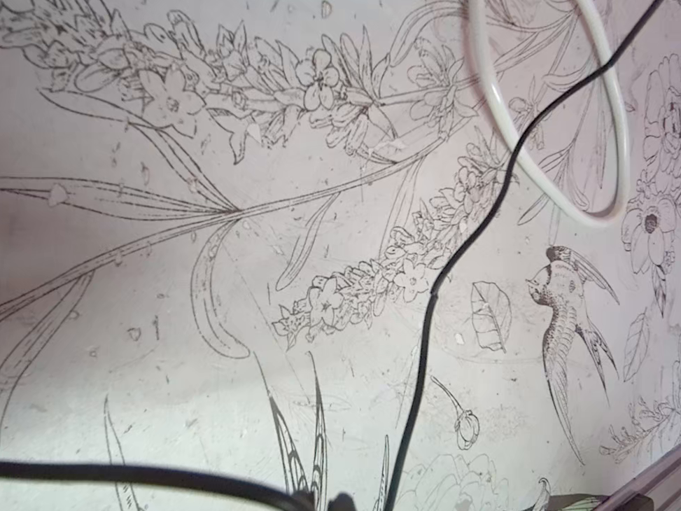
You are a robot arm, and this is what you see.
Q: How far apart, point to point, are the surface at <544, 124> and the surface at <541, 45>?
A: about 4.2 cm
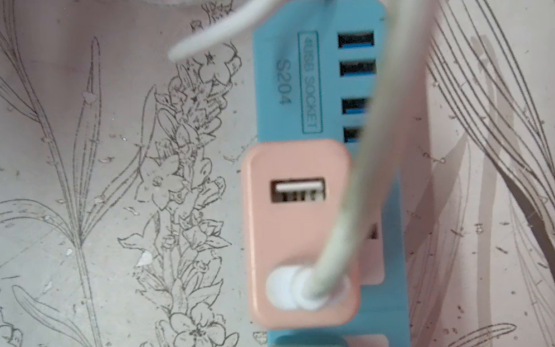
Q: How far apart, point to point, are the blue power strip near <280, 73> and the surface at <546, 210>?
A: about 12.4 cm
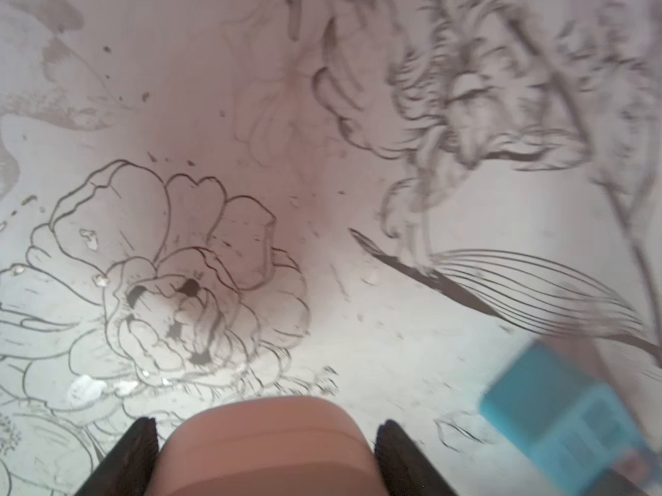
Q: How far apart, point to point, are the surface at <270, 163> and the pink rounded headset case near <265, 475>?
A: about 8.7 cm
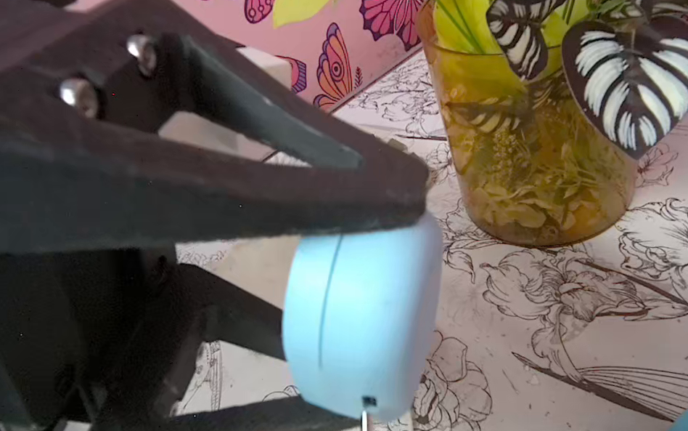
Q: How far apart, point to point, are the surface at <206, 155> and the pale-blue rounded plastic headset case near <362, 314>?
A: about 3.7 cm
